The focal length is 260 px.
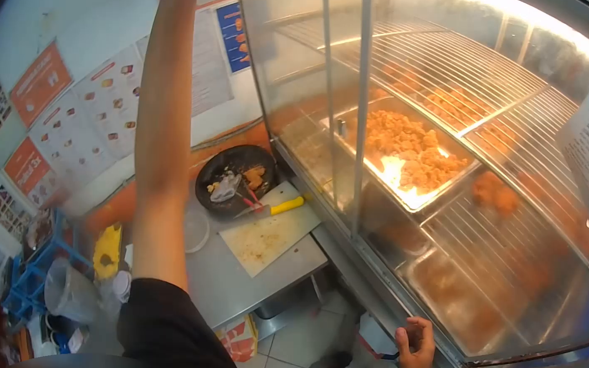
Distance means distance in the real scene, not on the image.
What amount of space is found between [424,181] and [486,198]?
149 millimetres

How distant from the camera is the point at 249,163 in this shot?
115.5 cm

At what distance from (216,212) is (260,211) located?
0.648 feet

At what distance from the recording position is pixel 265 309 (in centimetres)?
138.8

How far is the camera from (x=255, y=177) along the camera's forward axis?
1061mm

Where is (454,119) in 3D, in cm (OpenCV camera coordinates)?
(44.2, -19.4, 61.1)

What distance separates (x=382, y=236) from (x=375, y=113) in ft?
1.186

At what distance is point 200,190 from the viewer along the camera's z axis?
1074mm

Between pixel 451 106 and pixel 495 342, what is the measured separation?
65.4cm

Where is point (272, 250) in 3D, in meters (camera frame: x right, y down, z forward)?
(-0.081, 0.229, 0.880)

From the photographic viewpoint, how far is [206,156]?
1.214 m

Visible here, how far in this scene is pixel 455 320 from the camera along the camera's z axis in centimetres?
45.4

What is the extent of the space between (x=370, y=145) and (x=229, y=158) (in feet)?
2.636

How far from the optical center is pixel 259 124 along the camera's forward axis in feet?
4.046

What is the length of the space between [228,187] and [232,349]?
3.177 feet

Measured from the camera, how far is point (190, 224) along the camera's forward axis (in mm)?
986

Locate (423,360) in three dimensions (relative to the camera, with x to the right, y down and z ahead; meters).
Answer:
(0.202, 0.297, 0.315)

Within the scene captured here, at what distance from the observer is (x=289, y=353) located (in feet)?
4.360
